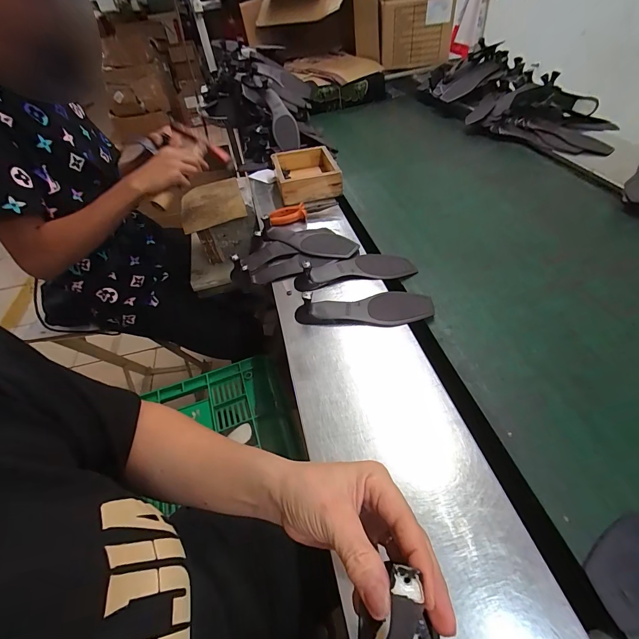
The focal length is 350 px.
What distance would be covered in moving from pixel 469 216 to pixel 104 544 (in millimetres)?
824

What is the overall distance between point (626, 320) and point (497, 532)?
41.9 centimetres

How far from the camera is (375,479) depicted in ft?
0.817

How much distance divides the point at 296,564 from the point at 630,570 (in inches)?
13.53

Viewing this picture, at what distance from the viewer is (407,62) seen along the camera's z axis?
1.730 m

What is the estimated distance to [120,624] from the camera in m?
0.184

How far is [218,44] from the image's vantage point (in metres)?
1.293

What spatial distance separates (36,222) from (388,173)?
82.2 centimetres

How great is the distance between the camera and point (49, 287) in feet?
2.817

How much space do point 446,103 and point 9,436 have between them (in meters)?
1.579

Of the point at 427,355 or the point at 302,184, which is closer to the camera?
the point at 427,355

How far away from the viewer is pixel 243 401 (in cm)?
75.9

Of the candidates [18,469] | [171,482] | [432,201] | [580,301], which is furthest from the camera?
[432,201]

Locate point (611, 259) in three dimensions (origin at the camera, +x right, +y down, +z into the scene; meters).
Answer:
(0.539, -0.111, 0.639)

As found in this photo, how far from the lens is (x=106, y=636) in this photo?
0.579ft

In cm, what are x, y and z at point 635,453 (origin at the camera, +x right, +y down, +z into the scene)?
(37.2, 15.8, 40.7)

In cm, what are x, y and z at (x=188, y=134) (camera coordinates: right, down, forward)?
(-29.8, -42.2, 78.8)

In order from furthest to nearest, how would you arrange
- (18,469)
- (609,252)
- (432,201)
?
(432,201)
(609,252)
(18,469)

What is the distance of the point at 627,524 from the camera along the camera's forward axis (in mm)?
357

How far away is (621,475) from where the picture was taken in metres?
0.393

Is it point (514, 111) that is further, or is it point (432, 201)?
point (514, 111)

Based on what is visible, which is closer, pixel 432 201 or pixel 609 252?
pixel 609 252

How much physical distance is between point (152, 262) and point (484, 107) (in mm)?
1166
